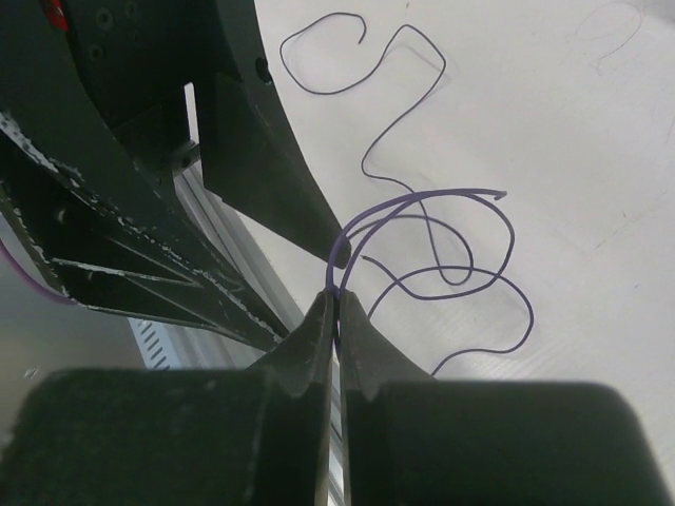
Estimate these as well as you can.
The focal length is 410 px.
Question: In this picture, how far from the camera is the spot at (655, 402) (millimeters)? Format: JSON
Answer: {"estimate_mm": 237}

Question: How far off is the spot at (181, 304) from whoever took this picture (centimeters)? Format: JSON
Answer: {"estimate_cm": 14.4}

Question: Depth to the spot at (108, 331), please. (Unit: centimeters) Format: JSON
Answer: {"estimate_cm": 44.8}

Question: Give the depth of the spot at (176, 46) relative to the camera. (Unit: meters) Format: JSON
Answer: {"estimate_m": 0.139}

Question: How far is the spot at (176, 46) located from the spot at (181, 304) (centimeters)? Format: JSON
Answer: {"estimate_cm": 8.8}

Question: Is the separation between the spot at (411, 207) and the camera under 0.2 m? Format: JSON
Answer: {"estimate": false}

